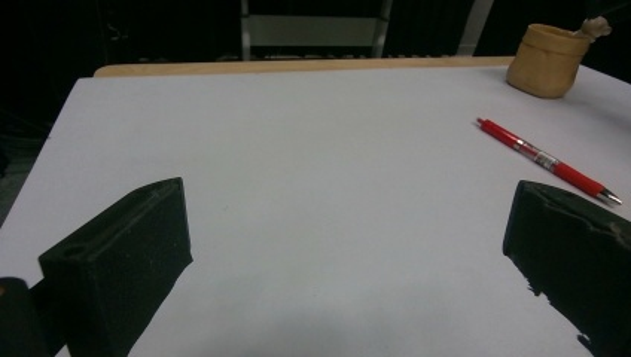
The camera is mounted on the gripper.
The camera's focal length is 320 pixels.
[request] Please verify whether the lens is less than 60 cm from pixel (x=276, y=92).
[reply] yes
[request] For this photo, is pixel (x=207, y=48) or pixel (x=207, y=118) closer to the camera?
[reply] pixel (x=207, y=118)
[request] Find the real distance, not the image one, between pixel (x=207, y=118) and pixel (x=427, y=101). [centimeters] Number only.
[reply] 26
